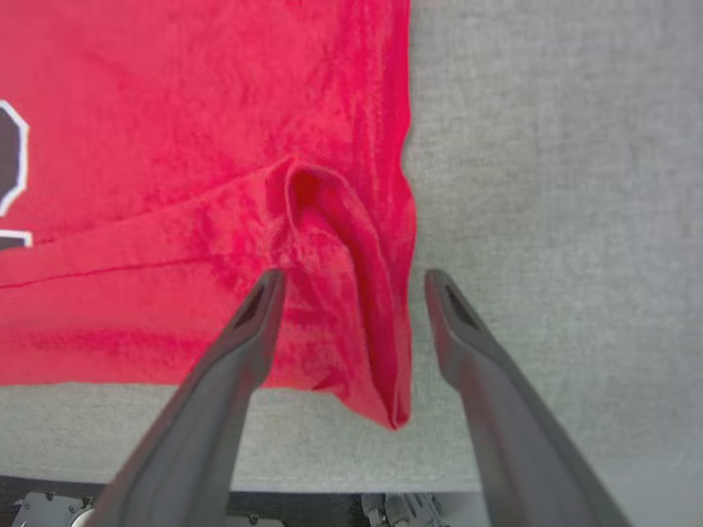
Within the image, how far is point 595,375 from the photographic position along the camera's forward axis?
0.121 meters

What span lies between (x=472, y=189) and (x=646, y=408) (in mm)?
97

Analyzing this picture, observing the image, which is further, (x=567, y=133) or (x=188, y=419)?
(x=567, y=133)

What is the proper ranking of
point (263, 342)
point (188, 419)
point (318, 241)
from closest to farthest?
point (188, 419) → point (263, 342) → point (318, 241)

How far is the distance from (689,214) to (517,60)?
76mm

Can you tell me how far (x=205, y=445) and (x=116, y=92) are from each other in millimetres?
119

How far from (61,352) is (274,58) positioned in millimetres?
128

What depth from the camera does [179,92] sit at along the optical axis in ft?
0.383

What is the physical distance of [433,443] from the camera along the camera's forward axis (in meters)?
0.129

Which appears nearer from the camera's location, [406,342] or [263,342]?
[263,342]

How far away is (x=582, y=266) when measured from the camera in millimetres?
118

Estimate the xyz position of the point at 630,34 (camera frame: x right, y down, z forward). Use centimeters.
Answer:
(9.2, -7.5, 11.3)

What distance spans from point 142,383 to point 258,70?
0.381ft

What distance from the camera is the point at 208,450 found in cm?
6.1

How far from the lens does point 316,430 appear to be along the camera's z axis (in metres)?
0.131

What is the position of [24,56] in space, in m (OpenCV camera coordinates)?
(-0.118, -0.075, 0.122)

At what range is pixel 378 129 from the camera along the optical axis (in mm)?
113

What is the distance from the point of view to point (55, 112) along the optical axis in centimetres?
12.0

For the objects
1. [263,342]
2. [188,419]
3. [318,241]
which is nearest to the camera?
[188,419]

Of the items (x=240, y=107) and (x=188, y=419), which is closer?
(x=188, y=419)

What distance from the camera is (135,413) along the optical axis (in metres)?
0.136

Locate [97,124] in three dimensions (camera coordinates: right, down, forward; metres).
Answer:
(-0.087, -0.048, 0.120)

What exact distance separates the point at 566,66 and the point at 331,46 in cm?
7.7
